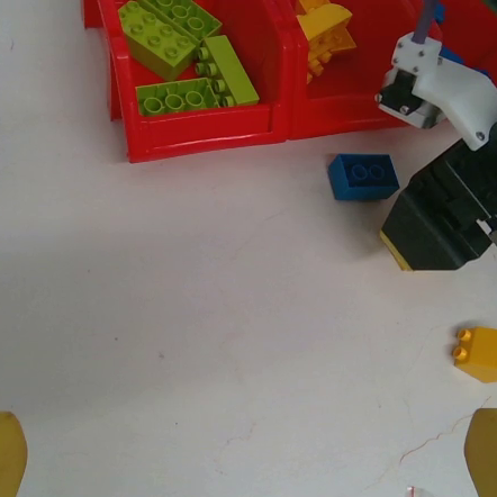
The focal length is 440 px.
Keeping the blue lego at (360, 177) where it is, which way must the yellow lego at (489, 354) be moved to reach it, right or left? Left.
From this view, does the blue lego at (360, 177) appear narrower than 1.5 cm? No.
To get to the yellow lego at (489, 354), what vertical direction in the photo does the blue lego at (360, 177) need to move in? Down.
